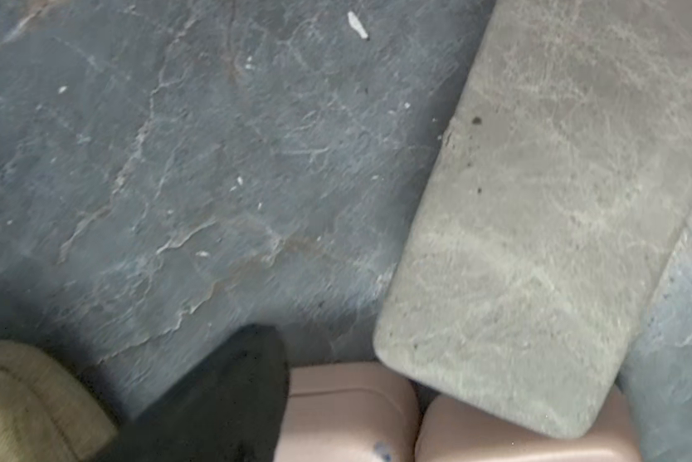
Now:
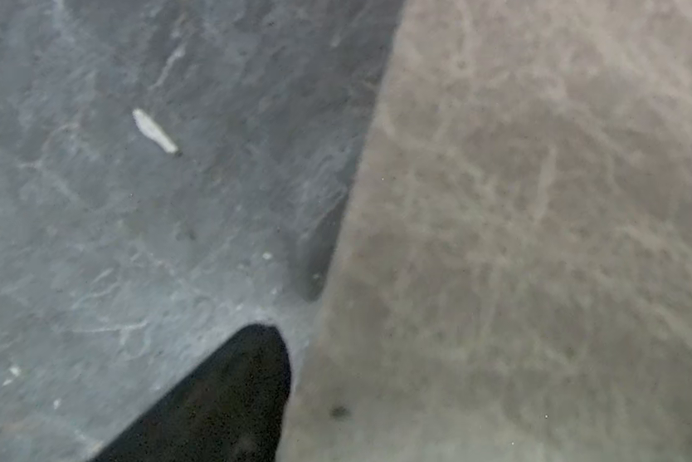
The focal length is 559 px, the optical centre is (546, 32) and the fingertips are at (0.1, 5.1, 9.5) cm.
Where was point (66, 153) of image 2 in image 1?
[305, 36]
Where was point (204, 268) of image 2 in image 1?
[369, 112]
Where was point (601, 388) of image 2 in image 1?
[599, 110]
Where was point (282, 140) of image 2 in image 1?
[426, 33]
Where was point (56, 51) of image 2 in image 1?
out of view
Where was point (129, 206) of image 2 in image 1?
[334, 70]
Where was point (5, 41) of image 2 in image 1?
out of view
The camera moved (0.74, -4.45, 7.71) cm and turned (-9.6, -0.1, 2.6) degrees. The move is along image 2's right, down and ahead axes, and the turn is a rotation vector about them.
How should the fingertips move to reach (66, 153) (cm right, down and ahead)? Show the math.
Match in image 1: (305, 36)
Lens distortion: small
Corrected for the turn = (305, 36) rotated by (9.6, 0.1, -2.6) degrees = (302, -47)
Shift in x = 302 − 66 = 236 px
Pixels from centre = 302 − 546 = -244 px
Depth = (focal length × move right − pixels from centre × move ahead) / shift = (559 × 0.74 − (-244) × 7.71) / 236 = (413.66 − (-1881.24)) / 236 = 2294.9 / 236 = 9.7 cm
Right of the camera = (x − centre x) × depth / focal length = (66 − 546) × 9.7 / 559 = -8.3 cm
Down from the camera = (y − centre y) × depth / focal length = (153 − 32) × 9.7 / 559 = 2.1 cm
From the fingertips = (right, down, depth) − fingertips = (-8.3, 2.1, 9.7) − (0.1, 5.1, 9.5) = (-8.4, -3.0, 0.2) cm
Between the fingers? no
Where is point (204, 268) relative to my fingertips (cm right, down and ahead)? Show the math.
Match in image 1: (369, 112)
Lens distortion: small
Corrected for the turn = (369, 112) rotated by (9.6, 0.1, -2.6) degrees = (374, 26)
Shift in y = 26 − 268 = -242 px
Pixels from centre = 26 − 32 = -6 px
Depth = (focal length × move down − pixels from centre × move ahead) / shift = (559 × (-4.45) − (-6) × 7.71) / (-242) = (-2487.55 − (-46.26)) / (-242) = -2441.29 / (-242) = 10.1 cm
Right of the camera ≈ -6.2 cm
Down from the camera ≈ 4.0 cm
From the fingertips = (right, down, depth) − fingertips = (-6.2, 4.0, 10.1) − (0.1, 5.1, 9.5) = (-6.3, -1.1, 0.6) cm
Between the fingers? no
